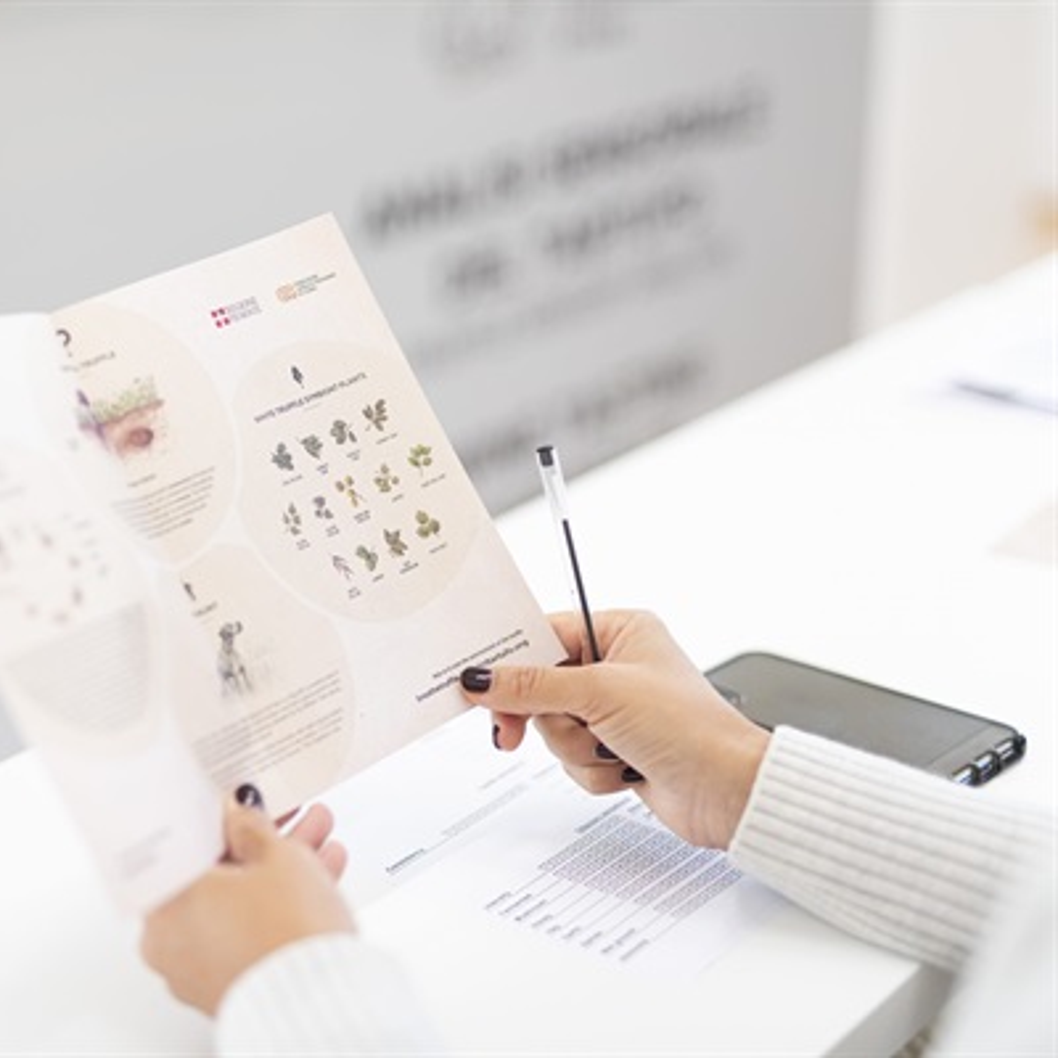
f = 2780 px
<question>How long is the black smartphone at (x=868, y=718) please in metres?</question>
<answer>0.14 m</answer>
